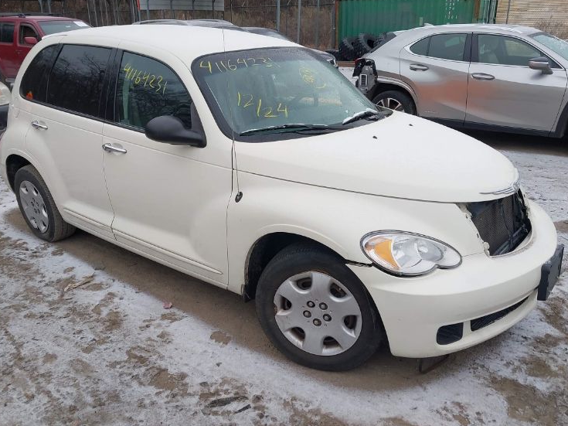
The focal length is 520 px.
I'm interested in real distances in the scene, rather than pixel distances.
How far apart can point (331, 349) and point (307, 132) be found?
4.18ft

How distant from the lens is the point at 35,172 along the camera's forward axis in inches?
175

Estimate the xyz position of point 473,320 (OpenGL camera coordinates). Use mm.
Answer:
(964, -546, -2686)

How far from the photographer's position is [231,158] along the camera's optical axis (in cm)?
304

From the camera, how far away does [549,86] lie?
6840mm

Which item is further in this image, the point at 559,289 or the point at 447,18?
the point at 447,18

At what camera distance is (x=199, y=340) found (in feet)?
10.8

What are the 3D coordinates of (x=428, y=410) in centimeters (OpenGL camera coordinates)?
(74, -100, -269)

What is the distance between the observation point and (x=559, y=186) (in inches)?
234

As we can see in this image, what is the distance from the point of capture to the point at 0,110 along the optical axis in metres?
7.51

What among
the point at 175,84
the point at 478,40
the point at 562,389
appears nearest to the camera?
the point at 562,389

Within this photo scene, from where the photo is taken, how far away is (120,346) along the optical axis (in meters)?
3.23

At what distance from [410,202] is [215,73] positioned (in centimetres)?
150

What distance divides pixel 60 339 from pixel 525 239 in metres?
2.90

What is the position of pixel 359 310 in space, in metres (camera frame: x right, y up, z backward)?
(0.39, -0.50, -2.69)

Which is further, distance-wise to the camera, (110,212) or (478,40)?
(478,40)

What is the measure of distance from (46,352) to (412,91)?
20.9 feet

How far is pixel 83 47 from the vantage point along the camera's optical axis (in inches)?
156

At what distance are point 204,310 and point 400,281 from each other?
161cm

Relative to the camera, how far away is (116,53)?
3701mm

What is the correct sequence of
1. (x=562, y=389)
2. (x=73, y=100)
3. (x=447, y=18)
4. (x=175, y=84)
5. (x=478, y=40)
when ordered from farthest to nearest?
(x=447, y=18) → (x=478, y=40) → (x=73, y=100) → (x=175, y=84) → (x=562, y=389)

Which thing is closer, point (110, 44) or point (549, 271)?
point (549, 271)

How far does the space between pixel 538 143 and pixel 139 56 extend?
6562 millimetres
